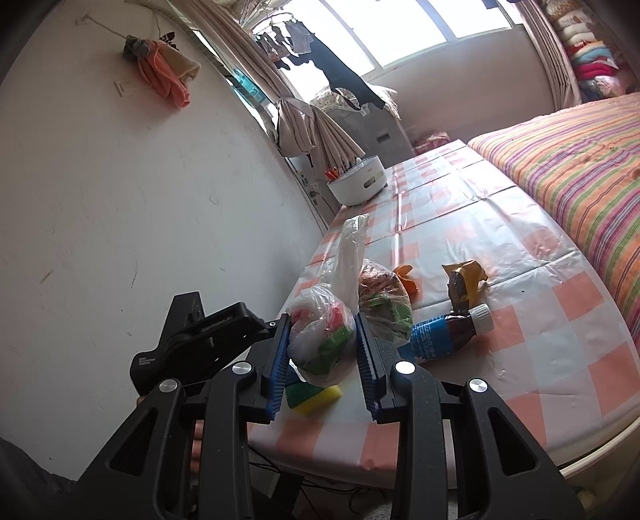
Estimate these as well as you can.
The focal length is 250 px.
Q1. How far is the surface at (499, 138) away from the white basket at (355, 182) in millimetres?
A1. 570 millimetres.

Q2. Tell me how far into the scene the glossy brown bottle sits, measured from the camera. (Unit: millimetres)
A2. 209 millimetres.

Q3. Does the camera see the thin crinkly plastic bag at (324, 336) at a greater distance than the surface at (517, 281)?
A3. No.

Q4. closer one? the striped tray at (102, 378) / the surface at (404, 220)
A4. Not in this picture.

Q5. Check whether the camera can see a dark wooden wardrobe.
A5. No.

